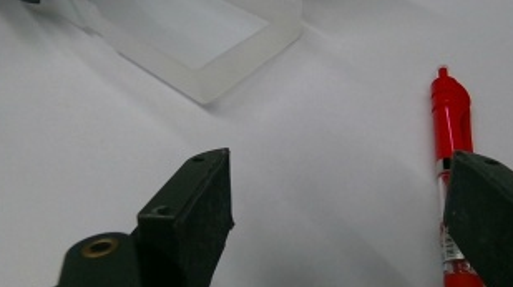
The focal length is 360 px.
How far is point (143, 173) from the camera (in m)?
0.15
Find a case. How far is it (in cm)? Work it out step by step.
Position in the image: (193, 9)
Edge pixels: (75, 24), (301, 24)
Span in the image = 301 - 75 = 226 px
Physical span ≈ 12.6 cm
Distance from the camera = focal length × physical span / span in the image = 360 × 12.6 / 226 = 20.1 cm
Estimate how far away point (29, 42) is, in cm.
19.4
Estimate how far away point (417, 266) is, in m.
0.12
